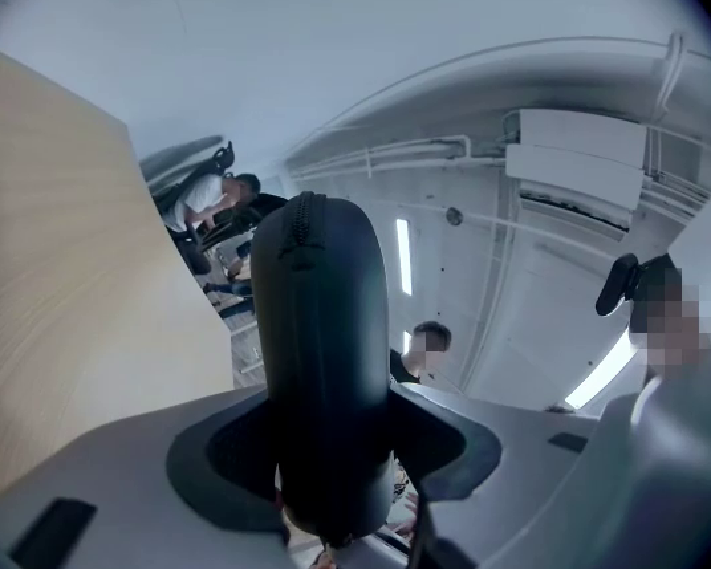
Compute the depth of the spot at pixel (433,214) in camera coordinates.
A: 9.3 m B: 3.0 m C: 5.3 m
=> B
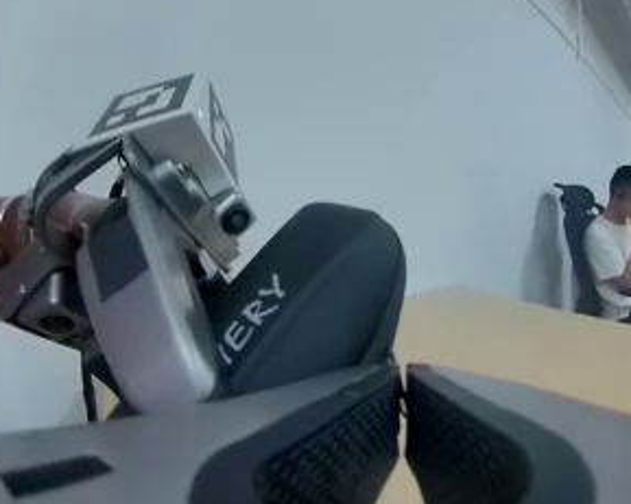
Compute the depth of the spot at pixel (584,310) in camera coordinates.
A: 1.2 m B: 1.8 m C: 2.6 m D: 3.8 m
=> A
